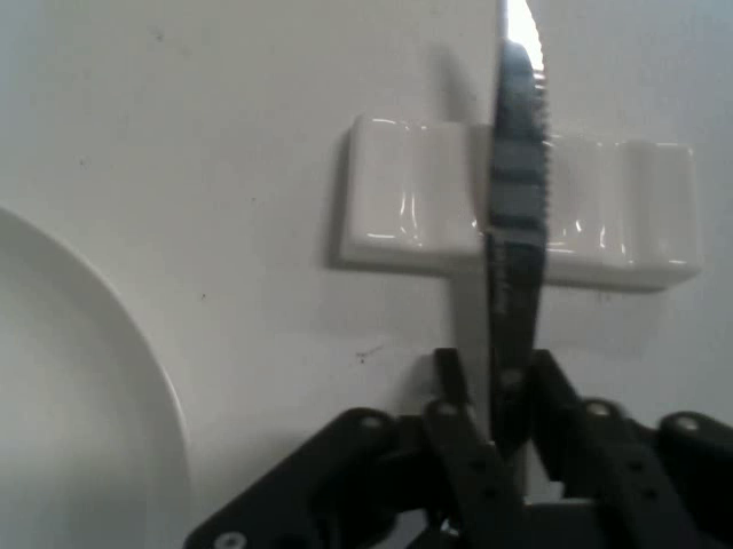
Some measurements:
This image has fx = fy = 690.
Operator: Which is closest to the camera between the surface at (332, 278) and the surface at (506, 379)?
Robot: surface at (506, 379)
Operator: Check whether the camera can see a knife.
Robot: Yes
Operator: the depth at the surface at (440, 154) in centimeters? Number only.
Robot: 19
